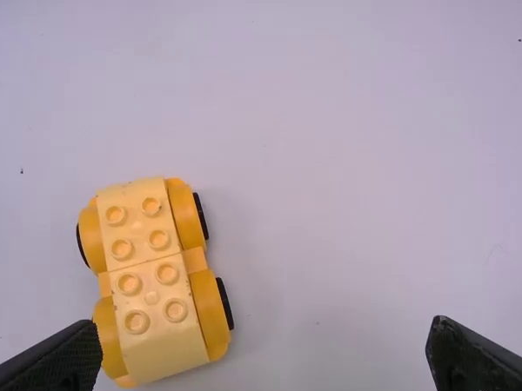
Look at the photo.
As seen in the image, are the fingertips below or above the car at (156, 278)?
below
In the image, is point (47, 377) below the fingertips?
yes
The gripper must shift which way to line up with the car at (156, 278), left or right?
left
